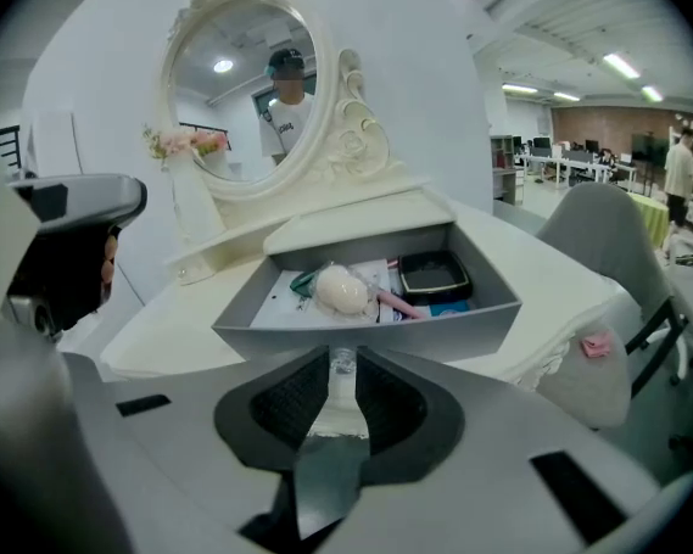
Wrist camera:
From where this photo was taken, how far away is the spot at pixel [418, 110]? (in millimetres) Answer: The depth is 321 mm.
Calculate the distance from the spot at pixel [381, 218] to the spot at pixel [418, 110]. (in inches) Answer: 14.3 in
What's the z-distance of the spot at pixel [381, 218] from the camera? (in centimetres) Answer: The depth is 21.9 cm.
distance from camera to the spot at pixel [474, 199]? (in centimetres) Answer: 44.6 cm from the camera.
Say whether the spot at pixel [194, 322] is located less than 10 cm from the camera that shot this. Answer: No.
